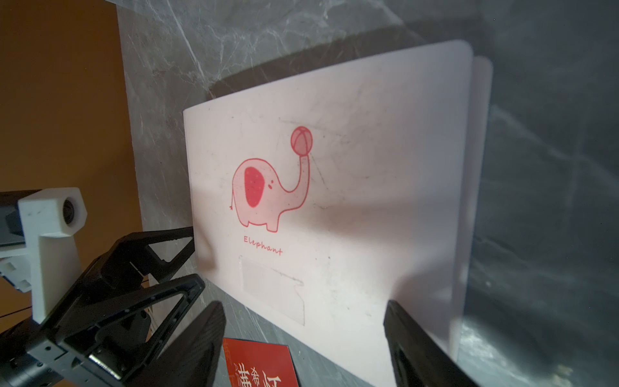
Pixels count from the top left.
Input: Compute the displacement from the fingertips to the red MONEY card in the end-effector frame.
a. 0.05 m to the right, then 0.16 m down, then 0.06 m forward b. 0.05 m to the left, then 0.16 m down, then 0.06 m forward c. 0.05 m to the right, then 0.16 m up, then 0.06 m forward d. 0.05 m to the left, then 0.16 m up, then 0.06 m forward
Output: b
